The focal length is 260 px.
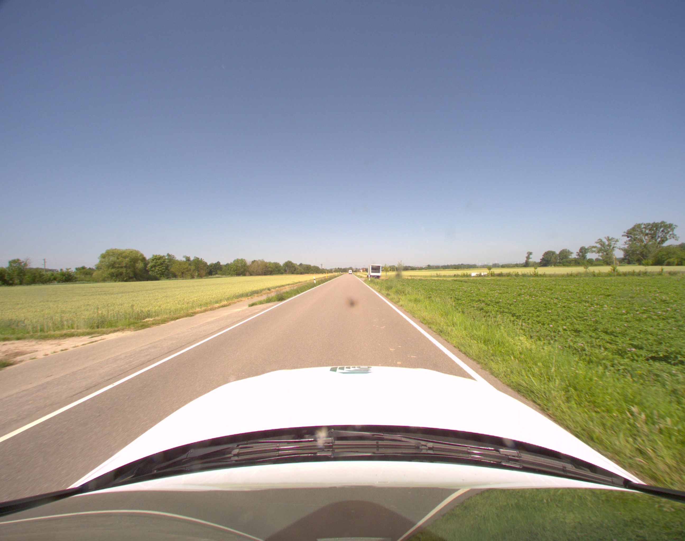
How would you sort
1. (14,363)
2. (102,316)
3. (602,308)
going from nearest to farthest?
(14,363) → (602,308) → (102,316)

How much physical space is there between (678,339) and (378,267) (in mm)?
49009

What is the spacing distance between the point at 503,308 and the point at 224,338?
1054 cm

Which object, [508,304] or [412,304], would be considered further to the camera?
[508,304]

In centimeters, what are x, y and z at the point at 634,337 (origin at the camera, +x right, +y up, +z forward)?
(592, -140, 528)

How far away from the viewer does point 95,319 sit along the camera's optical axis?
10.0 metres

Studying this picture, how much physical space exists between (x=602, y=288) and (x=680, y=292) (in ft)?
15.5

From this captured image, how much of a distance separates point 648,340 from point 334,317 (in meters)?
7.09

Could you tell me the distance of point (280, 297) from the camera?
1480cm

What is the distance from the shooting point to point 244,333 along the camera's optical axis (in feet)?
22.5

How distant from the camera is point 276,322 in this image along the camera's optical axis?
801cm

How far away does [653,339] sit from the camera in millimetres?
5388

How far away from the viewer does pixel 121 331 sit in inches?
369

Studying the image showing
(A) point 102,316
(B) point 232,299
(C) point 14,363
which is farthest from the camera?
(B) point 232,299

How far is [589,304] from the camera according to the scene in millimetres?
10852

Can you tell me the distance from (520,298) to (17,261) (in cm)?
12640

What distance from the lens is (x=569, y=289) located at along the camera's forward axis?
19.2 metres

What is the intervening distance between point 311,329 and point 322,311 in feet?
9.93

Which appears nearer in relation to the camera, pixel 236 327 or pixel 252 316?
pixel 236 327

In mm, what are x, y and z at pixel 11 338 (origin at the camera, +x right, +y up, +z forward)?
(-11846, -2422, 9041)

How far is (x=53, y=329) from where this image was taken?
31.7 feet

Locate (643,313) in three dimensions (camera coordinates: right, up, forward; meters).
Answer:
(10.20, -1.52, 8.83)

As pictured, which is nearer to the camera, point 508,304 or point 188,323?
point 188,323
